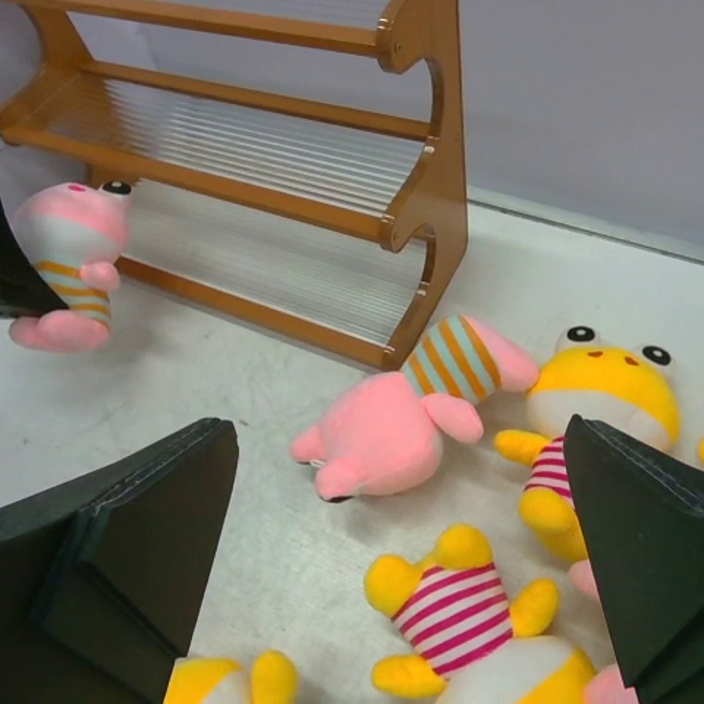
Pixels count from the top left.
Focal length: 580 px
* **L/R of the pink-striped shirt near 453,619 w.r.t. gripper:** Right
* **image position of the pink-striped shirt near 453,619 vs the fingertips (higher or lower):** Lower
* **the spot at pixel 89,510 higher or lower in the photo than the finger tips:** Lower
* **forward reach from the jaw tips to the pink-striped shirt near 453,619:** 1.1 in
